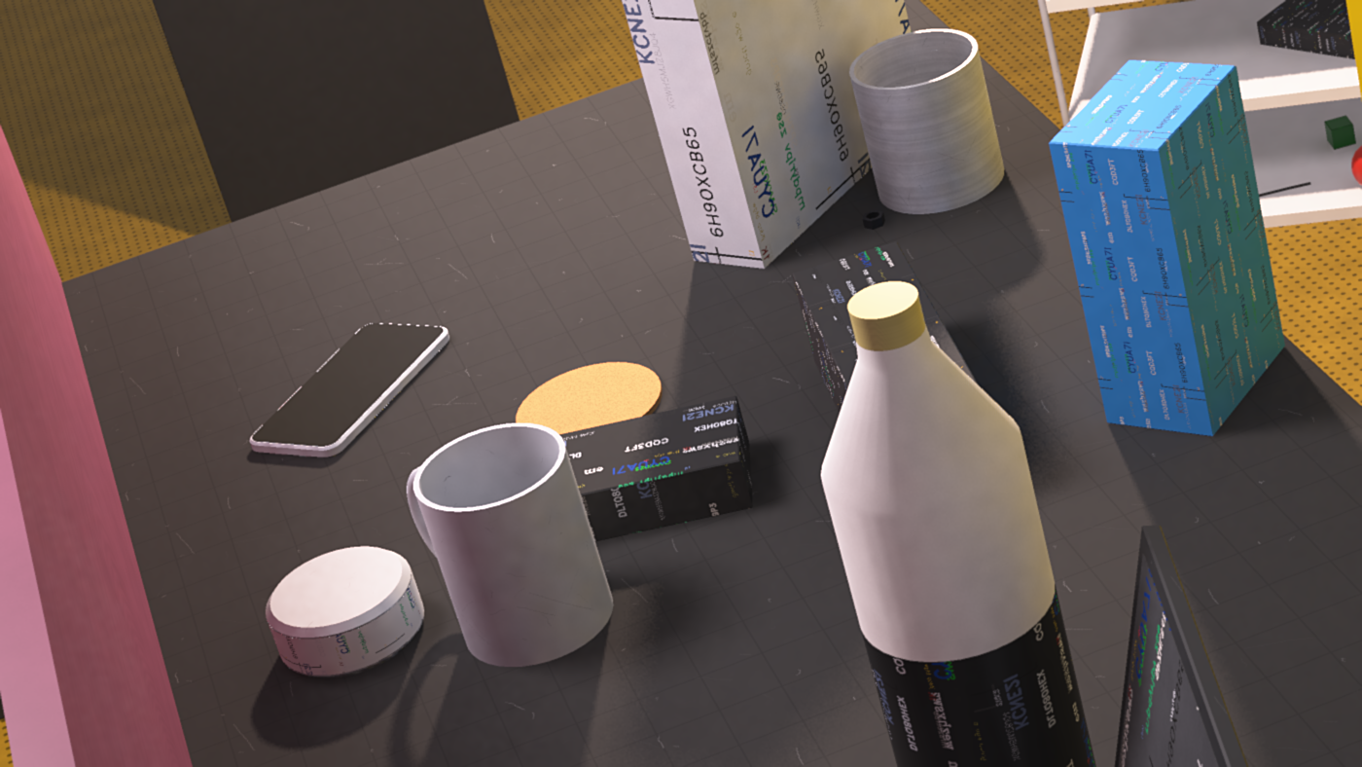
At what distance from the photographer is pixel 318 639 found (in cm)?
173.5

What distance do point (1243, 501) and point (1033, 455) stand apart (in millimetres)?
138

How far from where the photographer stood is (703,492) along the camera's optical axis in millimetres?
1792

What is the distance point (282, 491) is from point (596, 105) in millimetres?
503

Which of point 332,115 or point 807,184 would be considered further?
point 332,115

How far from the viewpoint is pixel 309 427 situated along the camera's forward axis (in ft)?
6.538

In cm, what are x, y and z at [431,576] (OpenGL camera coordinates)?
(-14.4, -11.2, -181.9)

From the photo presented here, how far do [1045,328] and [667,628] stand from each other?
0.331 meters

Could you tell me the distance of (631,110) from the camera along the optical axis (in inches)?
90.83

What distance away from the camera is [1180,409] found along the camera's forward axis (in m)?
1.746

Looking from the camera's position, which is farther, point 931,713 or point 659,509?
point 659,509

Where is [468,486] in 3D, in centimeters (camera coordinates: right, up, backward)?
(-11.8, -5.7, -174.7)

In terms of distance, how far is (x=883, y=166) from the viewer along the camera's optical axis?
6.738ft

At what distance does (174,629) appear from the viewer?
183.9cm

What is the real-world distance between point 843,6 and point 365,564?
1.783 ft

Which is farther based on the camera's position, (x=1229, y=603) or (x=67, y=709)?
(x=1229, y=603)

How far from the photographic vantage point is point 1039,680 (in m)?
1.374
